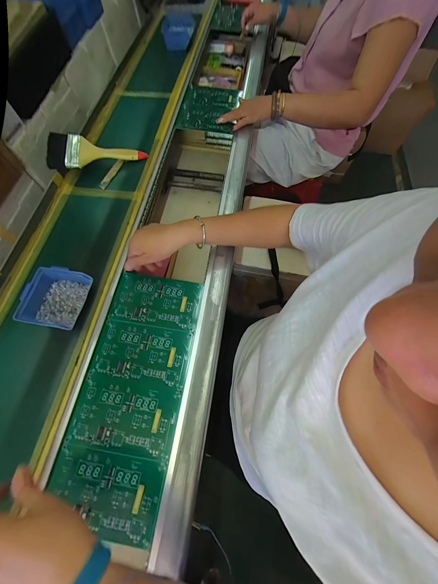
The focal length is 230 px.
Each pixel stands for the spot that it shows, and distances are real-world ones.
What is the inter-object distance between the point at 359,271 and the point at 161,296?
34.2 centimetres

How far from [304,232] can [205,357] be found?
10.98 inches

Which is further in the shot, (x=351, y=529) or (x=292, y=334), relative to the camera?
(x=292, y=334)

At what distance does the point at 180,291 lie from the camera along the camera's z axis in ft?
1.52

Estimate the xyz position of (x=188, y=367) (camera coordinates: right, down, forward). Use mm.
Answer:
(-54, 133, 406)

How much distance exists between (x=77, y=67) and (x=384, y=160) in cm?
115.5

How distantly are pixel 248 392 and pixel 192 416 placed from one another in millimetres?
117

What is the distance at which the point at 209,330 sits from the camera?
42.3 cm

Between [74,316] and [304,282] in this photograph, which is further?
[74,316]

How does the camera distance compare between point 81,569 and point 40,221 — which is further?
point 40,221

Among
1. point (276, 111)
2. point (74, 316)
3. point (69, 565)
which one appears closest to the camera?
point (69, 565)

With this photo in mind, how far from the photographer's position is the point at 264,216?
1.407ft

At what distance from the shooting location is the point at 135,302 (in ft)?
1.50

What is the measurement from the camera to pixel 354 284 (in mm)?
266

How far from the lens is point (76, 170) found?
0.58m

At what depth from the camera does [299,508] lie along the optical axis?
0.757ft

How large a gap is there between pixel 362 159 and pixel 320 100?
357 millimetres

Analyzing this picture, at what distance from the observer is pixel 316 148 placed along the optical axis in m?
0.90

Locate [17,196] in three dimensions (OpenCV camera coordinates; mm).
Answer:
(-482, -229, 551)

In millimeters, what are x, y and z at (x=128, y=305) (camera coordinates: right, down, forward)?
(-179, 27, 454)

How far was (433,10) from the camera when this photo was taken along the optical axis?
414 mm

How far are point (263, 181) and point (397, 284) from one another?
89.8 centimetres

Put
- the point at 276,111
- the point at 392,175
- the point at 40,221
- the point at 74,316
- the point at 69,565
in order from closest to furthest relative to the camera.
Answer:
the point at 69,565 < the point at 74,316 < the point at 40,221 < the point at 276,111 < the point at 392,175
